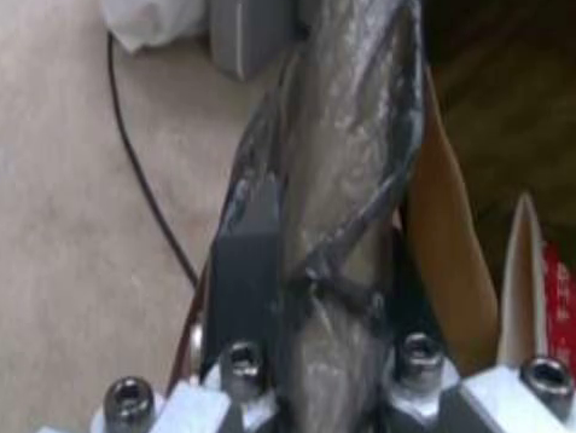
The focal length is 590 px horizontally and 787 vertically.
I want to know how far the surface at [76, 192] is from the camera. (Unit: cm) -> The depth of the surface at [76, 192] is 60.2 centimeters.
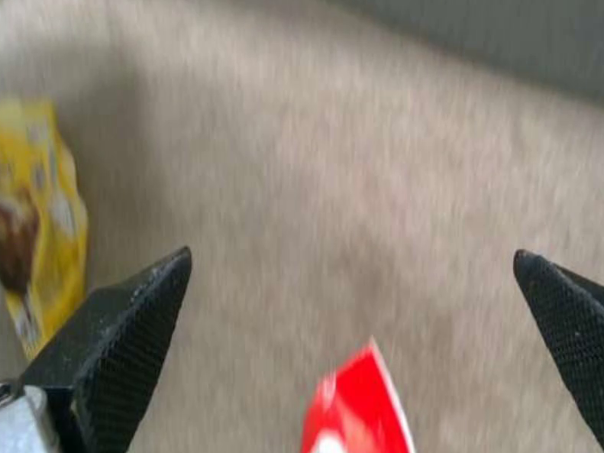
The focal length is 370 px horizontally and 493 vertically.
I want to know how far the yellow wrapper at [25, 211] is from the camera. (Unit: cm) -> The depth of the yellow wrapper at [25, 211] is 28.2 centimeters.
